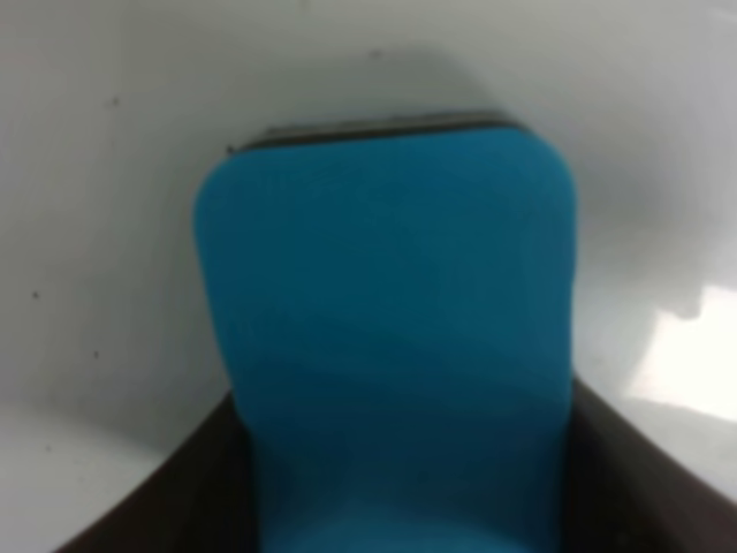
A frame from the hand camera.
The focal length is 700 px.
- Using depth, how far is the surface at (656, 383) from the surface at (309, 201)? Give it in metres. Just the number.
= 0.071
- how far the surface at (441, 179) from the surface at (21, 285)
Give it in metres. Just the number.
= 0.071
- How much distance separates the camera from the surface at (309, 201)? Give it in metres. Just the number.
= 0.092
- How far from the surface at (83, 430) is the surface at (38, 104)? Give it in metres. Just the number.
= 0.055
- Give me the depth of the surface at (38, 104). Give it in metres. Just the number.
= 0.105
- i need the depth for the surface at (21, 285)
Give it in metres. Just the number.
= 0.114
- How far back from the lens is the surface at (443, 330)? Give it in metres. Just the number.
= 0.097
